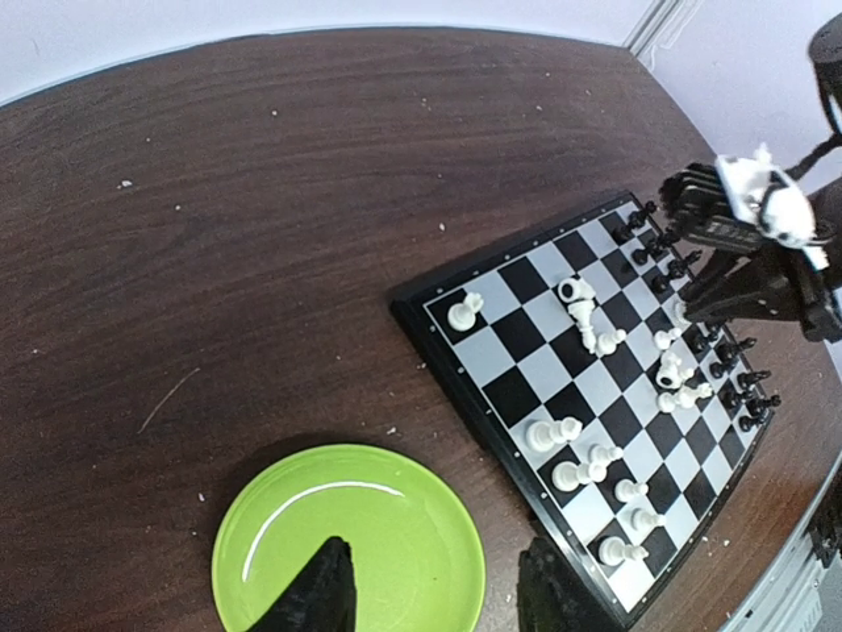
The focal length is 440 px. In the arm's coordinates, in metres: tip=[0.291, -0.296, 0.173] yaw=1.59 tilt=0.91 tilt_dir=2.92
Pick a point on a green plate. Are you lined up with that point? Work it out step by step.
Green plate: pixel (411, 533)
Where the gripper would land if lowered vertically: (356, 537)
Offset right in the image ≈ 0.032 m
Offset up in the image ≈ 0.003 m
Image right, in the arm's axes = (cos(yaw), sin(yaw)) = (cos(1.59), sin(1.59)) = (-0.019, 1.000)
Image up, in the arm's axes = (-sin(yaw), cos(yaw)) = (-1.000, -0.019)
Move = offset right * image right + offset up * image up = 0.032 * (-0.019, 1.000) + 0.003 * (-1.000, -0.019) = (-0.004, 0.032) m
Target = tip + move = (0.291, -0.296) + (-0.004, 0.032) = (0.287, -0.264) m
Distance to move = sqrt((-0.004)^2 + 0.032^2) = 0.032 m
Lined up (within 0.02 m)? 0.032 >= 0.02, so no
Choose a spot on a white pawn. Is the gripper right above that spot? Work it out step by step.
White pawn: pixel (463, 312)
Where the gripper would land if lowered vertically: (356, 537)
Offset right in the image ≈ 0.059 m
Offset up in the image ≈ 0.140 m
Image right, in the arm's axes = (cos(yaw), sin(yaw)) = (cos(1.59), sin(1.59)) = (-0.019, 1.000)
Image up, in the arm's axes = (-sin(yaw), cos(yaw)) = (-1.000, -0.019)
Move = offset right * image right + offset up * image up = 0.059 * (-0.019, 1.000) + 0.140 * (-1.000, -0.019) = (-0.141, 0.056) m
Target = tip + move = (0.291, -0.296) + (-0.141, 0.056) = (0.150, -0.240) m
Distance to move = sqrt((-0.141)^2 + 0.056^2) = 0.152 m
Lined up (within 0.02 m)? 0.152 >= 0.02, so no
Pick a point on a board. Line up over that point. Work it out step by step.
Board: pixel (521, 369)
Where the gripper would land if lowered vertically: (356, 537)
Offset right in the image ≈ 0.101 m
Offset up in the image ≈ 0.108 m
Image right, in the arm's axes = (cos(yaw), sin(yaw)) = (cos(1.59), sin(1.59)) = (-0.019, 1.000)
Image up, in the arm's axes = (-sin(yaw), cos(yaw)) = (-1.000, -0.019)
Move = offset right * image right + offset up * image up = 0.101 * (-0.019, 1.000) + 0.108 * (-1.000, -0.019) = (-0.110, 0.099) m
Target = tip + move = (0.291, -0.296) + (-0.110, 0.099) = (0.181, -0.197) m
Distance to move = sqrt((-0.110)^2 + 0.099^2) = 0.148 m
Lined up to begin with (within 0.02 m)? 0.148 >= 0.02, so no
